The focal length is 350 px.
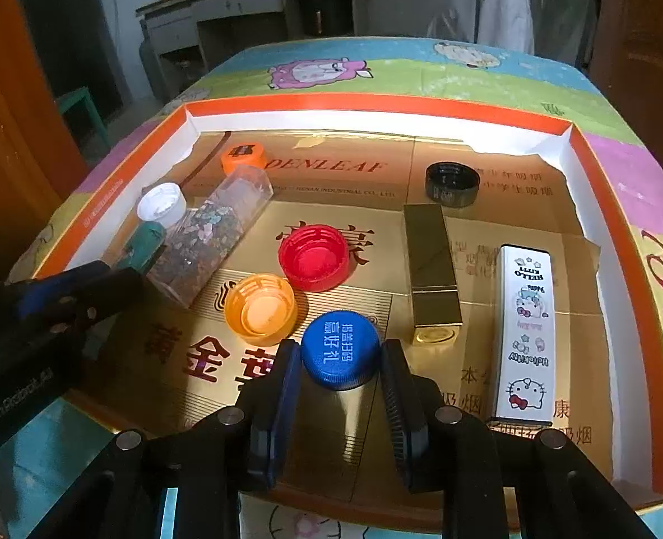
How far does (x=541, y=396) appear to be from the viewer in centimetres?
10.1

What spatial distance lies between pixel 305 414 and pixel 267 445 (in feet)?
0.17

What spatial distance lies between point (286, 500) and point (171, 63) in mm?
2196

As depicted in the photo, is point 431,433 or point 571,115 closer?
point 431,433

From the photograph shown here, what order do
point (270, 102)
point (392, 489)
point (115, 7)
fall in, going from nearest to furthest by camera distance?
point (392, 489), point (270, 102), point (115, 7)

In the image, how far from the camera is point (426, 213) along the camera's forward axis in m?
0.15

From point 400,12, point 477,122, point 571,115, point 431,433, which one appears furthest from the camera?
point 400,12

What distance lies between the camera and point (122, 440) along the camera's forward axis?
65 millimetres

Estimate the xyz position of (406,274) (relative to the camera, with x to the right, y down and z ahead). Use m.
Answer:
(0.033, 0.002, 0.150)

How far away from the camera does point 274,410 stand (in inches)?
3.25

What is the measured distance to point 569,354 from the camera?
0.388 ft

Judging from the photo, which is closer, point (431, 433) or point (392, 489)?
point (431, 433)

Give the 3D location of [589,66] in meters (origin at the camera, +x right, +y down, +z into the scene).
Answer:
(0.797, -0.628, 0.709)

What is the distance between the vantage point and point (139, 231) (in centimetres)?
17.4

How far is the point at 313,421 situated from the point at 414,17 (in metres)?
2.08

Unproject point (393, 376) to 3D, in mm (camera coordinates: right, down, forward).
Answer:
(18, 31, 97)

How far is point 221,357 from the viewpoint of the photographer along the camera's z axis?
140mm

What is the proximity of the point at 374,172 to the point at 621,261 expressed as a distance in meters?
0.15

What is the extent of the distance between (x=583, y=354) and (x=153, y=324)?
0.653 ft

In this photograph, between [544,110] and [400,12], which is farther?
[400,12]

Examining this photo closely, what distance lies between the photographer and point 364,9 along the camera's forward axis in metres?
1.31

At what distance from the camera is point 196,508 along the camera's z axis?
0.162ft

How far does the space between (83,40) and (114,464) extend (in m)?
2.97
